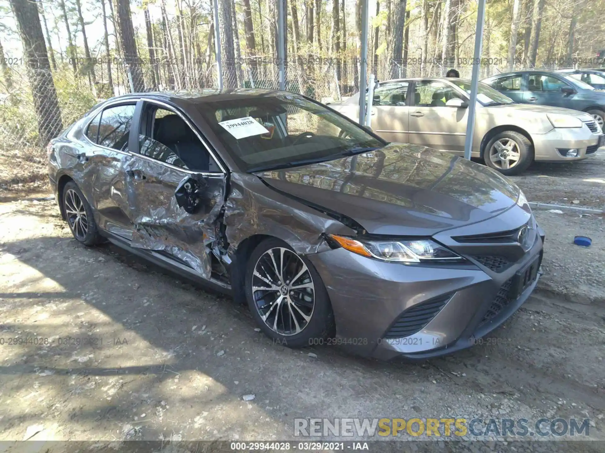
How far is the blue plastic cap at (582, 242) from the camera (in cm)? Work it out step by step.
Opposite edges: (573, 239), (591, 243)
Real size ≈ 17.5 cm
Apparent size = √((591 - 573)² + (243 - 239)²) = 18 px
Focal length ≈ 450 px
Depth = focal length · real size / apparent size = 450 · 17.5 / 18 = 437.5 cm
